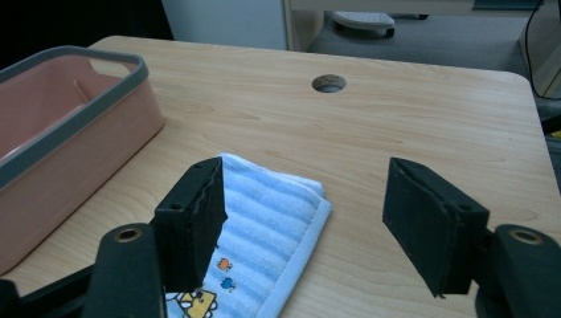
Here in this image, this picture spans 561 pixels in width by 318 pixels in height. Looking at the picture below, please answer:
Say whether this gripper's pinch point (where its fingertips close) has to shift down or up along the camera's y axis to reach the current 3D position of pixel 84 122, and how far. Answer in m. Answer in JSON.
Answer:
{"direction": "up", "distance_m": 0.041}

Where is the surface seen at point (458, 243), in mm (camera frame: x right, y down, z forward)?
(41, 19, 66)

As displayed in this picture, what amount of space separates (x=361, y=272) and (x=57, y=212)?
29.1 cm

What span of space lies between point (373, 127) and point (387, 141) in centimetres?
2.6

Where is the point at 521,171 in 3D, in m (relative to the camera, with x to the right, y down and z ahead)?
(0.233, 0.012, 0.274)

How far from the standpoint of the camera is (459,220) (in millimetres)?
64

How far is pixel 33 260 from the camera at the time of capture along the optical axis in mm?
265

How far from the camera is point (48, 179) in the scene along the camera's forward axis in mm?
262

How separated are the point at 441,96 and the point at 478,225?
357 millimetres

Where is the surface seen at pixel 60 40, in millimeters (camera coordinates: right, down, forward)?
(-1063, -571, 1380)

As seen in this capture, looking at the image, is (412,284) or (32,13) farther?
(32,13)

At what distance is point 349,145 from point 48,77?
42.2 cm

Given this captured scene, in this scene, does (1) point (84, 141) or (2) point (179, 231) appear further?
(1) point (84, 141)

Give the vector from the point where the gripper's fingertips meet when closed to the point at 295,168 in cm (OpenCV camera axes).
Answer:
(0.8, 0.4, 19.5)

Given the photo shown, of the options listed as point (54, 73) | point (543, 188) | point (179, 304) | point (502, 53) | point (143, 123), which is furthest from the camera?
point (502, 53)

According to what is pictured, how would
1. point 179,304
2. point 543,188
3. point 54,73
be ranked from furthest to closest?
point 54,73 > point 543,188 > point 179,304

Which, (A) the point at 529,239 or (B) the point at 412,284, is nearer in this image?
(A) the point at 529,239

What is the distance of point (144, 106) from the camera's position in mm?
342

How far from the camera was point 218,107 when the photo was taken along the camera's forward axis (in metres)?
0.404

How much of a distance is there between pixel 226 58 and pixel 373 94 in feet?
0.882

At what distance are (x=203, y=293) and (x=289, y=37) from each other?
4.841ft

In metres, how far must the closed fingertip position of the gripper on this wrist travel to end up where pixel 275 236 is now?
0.136

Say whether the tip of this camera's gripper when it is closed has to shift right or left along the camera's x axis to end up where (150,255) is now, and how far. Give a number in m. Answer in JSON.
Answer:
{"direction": "left", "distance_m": 0.035}

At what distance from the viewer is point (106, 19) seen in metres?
1.419

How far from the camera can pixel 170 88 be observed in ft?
1.507

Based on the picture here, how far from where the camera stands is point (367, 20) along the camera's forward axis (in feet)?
5.621

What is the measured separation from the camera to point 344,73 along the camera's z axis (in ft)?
1.413
